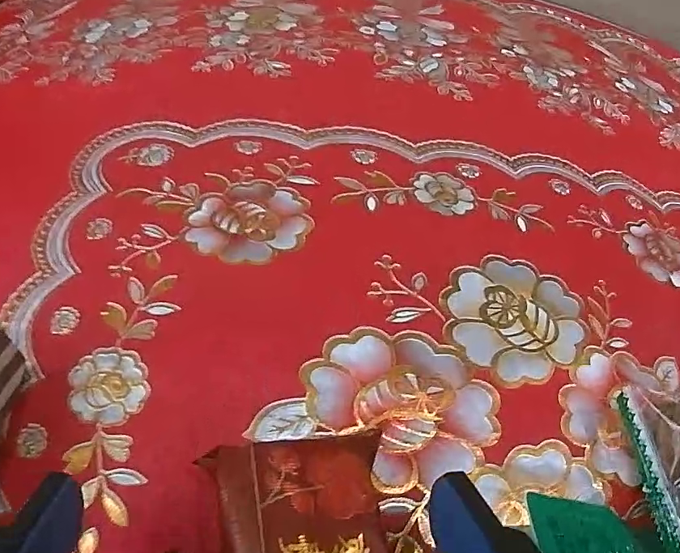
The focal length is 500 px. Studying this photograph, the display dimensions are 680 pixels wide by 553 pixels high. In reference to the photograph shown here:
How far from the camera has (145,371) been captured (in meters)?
0.144

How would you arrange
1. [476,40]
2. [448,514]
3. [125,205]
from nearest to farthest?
1. [448,514]
2. [125,205]
3. [476,40]

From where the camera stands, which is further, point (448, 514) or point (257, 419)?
point (257, 419)

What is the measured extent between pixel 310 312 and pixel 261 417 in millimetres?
40

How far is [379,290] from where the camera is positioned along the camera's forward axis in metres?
0.174

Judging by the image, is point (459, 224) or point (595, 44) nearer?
point (459, 224)

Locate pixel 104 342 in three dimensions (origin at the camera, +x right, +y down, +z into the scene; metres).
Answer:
(-0.076, 0.020, 0.148)

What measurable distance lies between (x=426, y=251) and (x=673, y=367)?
4.61 inches

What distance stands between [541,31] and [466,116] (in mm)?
203

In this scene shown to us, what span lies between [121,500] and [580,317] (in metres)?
0.174

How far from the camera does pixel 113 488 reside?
0.120 m

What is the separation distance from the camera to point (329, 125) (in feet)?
0.763

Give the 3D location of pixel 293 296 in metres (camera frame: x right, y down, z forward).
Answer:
(-0.016, 0.007, 0.168)

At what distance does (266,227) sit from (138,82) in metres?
0.139

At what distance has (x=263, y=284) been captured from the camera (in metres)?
0.170

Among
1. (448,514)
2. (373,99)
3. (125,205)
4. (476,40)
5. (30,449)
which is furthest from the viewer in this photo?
(476,40)

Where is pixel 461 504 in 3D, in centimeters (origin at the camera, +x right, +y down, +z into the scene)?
(2.7, 4.6, 9.4)

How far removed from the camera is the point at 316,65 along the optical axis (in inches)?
10.65

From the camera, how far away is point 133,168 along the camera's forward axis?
0.202m

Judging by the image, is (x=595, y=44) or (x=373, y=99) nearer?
(x=373, y=99)

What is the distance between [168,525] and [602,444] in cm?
14.2

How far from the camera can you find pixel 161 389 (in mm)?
141

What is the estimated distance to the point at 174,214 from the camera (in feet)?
0.613
